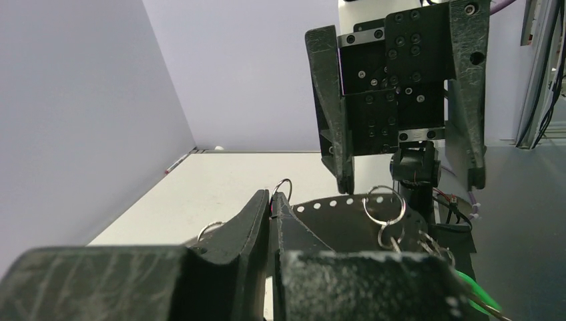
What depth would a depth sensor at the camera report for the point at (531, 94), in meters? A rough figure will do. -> That's 0.64 metres.
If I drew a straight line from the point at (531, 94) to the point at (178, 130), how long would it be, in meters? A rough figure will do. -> Best guess: 1.02 metres.
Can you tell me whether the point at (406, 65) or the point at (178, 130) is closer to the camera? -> The point at (406, 65), it seems.
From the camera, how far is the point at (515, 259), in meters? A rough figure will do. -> The point at (515, 259) sits about 0.45 metres away.
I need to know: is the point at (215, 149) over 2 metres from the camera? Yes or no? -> no
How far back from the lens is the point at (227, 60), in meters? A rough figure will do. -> The camera is 0.90 metres from the point at (227, 60).
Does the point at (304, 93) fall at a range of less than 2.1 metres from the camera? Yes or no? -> yes
